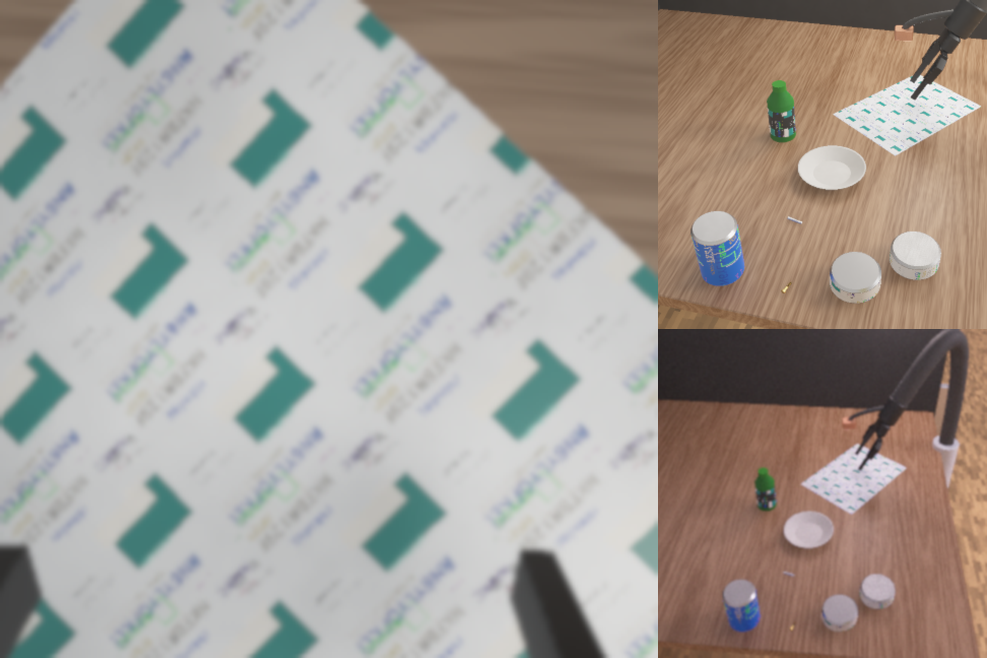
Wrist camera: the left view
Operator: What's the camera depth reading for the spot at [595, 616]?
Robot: 15.6cm
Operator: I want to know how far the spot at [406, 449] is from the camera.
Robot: 16.8cm
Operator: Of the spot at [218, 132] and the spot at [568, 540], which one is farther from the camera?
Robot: the spot at [218, 132]
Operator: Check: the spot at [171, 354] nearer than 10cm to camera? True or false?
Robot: false
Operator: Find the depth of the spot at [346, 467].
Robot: 17.0cm
